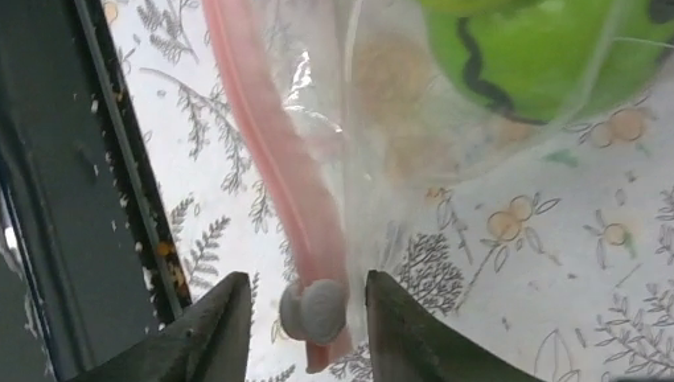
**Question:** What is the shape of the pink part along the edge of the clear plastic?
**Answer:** It is a long, narrow, slightly curved strip.

**Question:** what is distance between point [463, 131] and point [29, 159]
Answer in millimeters. No need to be exact. Don't use digits.
**Answer:** two hundred nine millimetres

**Question:** I want to know how far point [75, 312] is from point [582, 348]. Answer in millimeters. No need to be exact. Don't use digits.
**Answer:** two hundred twenty-five millimetres

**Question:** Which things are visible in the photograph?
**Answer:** The photograph shows a clear plastic bag with a pink strip and a grey slider, a green object with a dark wavy line, a patterned white surface, a dark edge on the left and two dark gripper fingers.

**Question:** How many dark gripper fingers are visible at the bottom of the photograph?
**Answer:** Two dark gripper fingers are visible.

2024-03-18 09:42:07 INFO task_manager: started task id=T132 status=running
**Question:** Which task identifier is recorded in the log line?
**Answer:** The recorded task identifier is T132.

